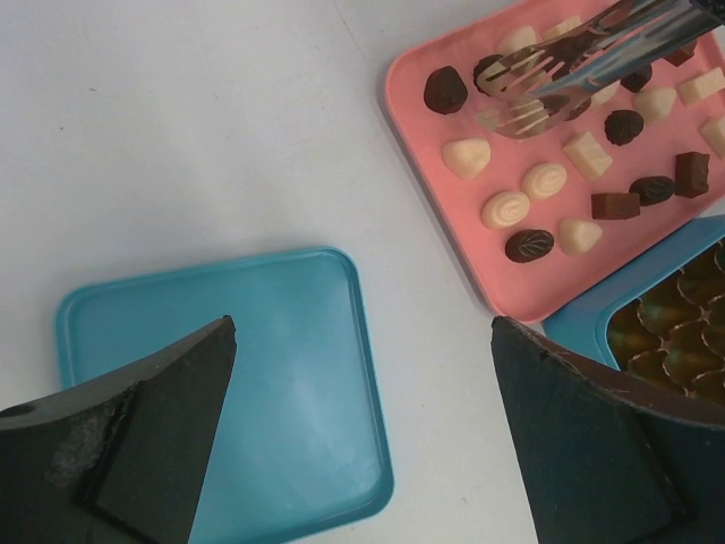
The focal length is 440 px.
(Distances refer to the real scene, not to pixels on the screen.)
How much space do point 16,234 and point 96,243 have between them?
43mm

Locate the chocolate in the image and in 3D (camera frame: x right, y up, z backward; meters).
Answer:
(506, 209), at (0.103, 0.049, -0.324)

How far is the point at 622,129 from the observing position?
0.356 metres

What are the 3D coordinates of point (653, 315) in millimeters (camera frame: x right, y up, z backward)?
(211, -29, -323)

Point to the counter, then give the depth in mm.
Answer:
[171,136], 283 mm

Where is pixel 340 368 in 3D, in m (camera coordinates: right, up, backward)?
(-0.018, -0.064, -0.304)

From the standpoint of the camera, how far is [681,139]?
0.385 m

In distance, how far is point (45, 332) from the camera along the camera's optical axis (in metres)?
0.261

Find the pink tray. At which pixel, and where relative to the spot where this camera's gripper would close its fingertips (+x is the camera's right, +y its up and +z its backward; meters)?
(504, 281), offset (0.107, 0.013, -0.187)

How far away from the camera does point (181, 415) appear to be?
109mm

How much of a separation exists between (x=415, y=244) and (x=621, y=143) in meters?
0.200

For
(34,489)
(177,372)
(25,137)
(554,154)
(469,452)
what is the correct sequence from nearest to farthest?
(34,489) < (177,372) < (25,137) < (469,452) < (554,154)

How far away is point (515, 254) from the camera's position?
0.331 m

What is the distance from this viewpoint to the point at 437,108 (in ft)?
1.059

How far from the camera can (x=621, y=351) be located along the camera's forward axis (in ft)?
1.030

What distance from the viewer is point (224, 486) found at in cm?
28.2

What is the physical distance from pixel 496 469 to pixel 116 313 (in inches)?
11.33

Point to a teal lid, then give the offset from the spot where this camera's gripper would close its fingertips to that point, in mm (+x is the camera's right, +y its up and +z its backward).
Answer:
(284, 375), offset (-52, -49, -145)

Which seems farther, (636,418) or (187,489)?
(187,489)

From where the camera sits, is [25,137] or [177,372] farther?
[25,137]

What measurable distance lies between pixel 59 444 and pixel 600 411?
0.091 m
